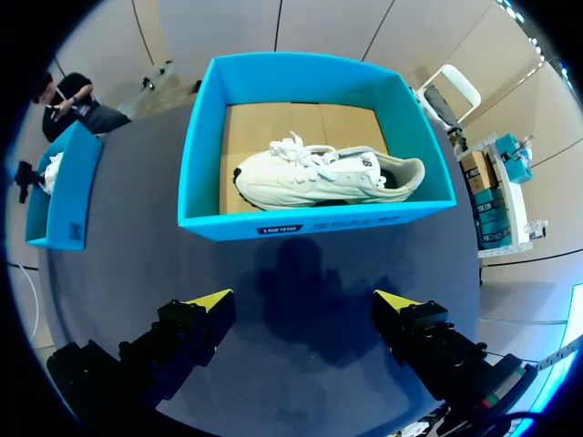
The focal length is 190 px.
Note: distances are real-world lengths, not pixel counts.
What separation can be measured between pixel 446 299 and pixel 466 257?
0.467 ft

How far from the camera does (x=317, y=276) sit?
0.314 m

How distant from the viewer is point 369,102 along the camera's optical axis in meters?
0.378

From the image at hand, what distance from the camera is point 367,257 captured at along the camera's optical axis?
335mm

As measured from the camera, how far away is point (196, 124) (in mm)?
189

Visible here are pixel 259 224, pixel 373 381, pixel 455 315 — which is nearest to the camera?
pixel 259 224

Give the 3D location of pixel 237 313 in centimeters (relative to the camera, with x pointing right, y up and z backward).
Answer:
(-11.0, -14.8, -27.8)

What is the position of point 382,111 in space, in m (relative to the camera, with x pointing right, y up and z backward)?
(0.185, 0.267, -0.373)

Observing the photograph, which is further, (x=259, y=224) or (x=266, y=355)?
(x=266, y=355)

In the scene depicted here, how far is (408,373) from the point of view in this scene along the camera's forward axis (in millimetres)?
301

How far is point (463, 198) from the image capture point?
0.420 meters

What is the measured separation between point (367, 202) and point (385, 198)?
0.093 ft

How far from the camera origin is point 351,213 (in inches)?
7.90

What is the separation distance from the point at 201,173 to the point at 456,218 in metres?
0.577

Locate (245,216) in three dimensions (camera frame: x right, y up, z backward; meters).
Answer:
(-0.055, 0.007, -0.175)

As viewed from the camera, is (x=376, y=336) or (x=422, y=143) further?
(x=376, y=336)

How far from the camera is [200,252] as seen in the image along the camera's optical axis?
28.8cm

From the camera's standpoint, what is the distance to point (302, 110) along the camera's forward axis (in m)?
0.368

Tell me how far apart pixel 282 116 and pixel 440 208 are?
0.344 metres

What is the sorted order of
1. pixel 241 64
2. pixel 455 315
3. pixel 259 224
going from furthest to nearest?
pixel 455 315
pixel 241 64
pixel 259 224

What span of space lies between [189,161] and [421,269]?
1.476ft

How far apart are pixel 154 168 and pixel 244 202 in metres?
0.224
